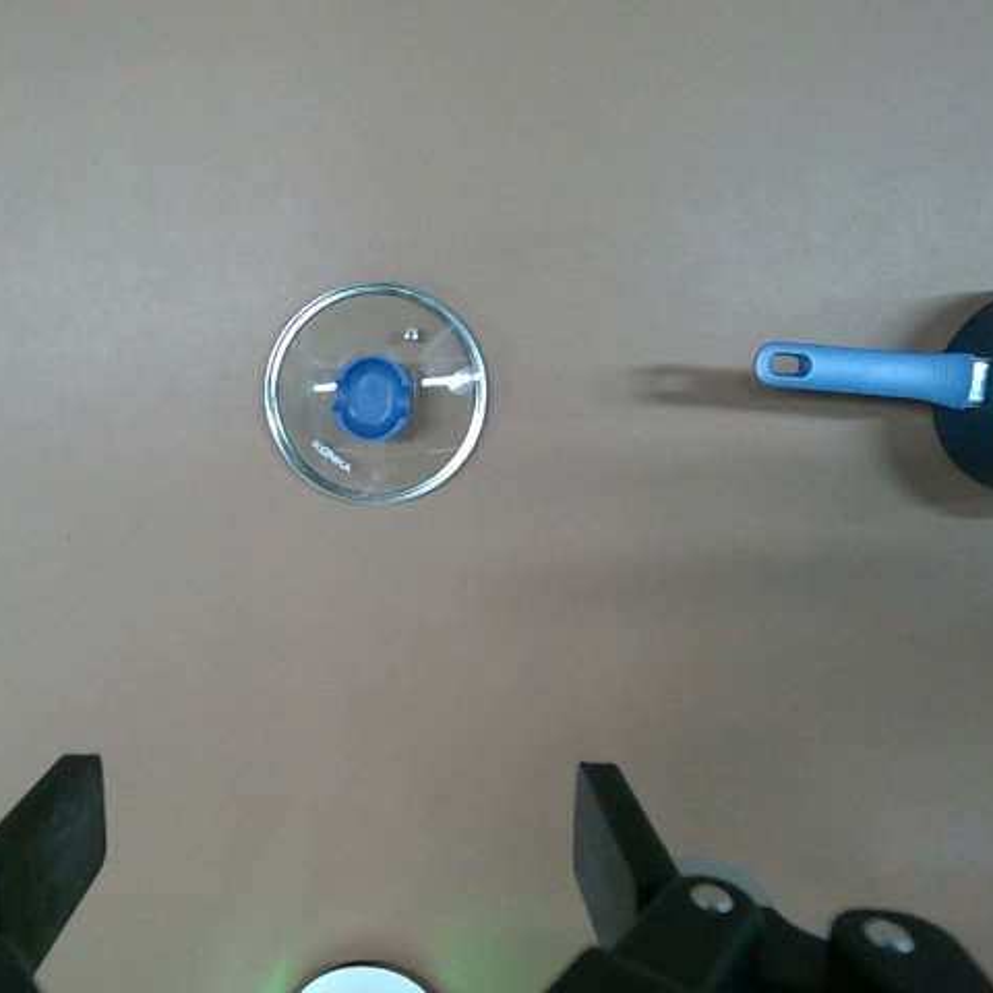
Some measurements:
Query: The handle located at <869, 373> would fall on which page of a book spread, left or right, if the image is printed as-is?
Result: Right.
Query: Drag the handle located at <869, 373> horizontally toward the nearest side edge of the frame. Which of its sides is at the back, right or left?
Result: Left.
